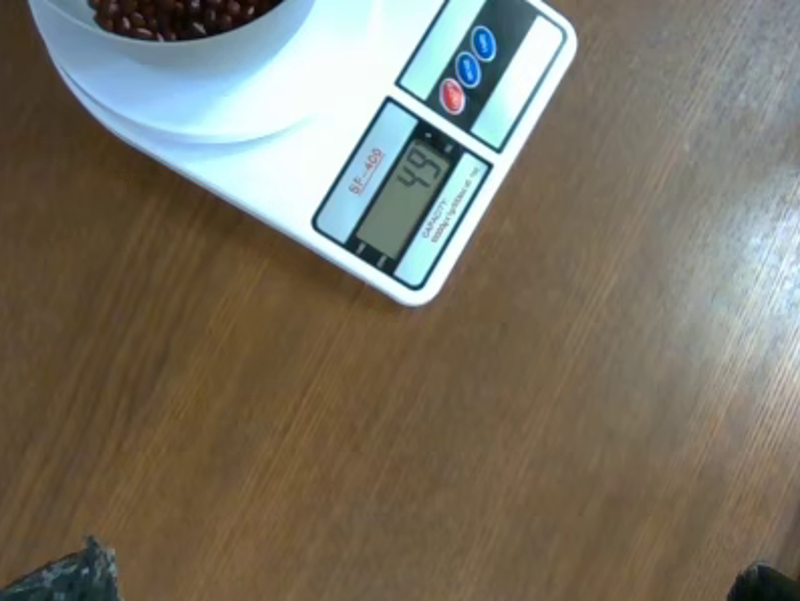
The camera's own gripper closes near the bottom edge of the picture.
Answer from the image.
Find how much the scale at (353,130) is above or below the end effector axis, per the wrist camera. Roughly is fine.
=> 4 centimeters up
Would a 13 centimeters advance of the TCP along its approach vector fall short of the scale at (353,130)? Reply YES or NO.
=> YES
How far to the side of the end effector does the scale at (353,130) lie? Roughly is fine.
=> 3 centimeters left
